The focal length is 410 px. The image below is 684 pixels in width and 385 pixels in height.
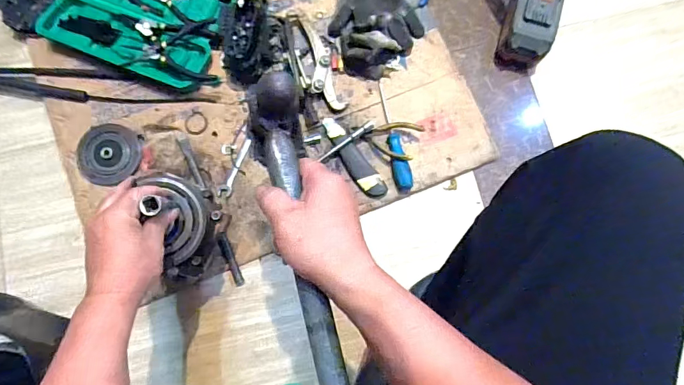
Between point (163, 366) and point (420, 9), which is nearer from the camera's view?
point (163, 366)

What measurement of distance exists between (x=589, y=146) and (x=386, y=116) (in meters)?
0.398

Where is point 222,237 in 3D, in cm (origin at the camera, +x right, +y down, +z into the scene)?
(-19.5, 7.3, 67.3)

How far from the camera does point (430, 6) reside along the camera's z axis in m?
0.767

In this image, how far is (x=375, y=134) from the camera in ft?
2.295

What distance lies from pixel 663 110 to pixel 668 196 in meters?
0.509

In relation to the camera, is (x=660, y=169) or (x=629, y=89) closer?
(x=660, y=169)

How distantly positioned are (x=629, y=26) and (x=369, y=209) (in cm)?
56.3

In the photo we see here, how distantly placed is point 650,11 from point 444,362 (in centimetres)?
76.1

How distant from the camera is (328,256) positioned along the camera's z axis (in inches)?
11.89

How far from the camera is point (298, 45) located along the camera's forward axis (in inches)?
29.40

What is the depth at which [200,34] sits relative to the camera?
0.732 meters

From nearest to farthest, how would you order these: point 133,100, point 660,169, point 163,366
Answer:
point 660,169
point 163,366
point 133,100

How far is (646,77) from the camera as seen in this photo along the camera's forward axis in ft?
2.380

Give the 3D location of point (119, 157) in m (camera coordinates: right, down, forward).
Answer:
(-0.379, -0.060, 0.705)

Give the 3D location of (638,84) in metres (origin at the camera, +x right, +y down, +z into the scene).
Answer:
(0.526, -0.191, 0.734)

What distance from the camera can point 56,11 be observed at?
2.467ft

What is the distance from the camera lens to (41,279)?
0.683 m

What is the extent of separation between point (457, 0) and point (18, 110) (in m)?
0.824

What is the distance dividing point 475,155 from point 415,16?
0.280 meters

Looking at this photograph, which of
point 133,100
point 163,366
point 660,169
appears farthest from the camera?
point 133,100

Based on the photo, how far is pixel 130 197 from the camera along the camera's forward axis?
16.62 inches
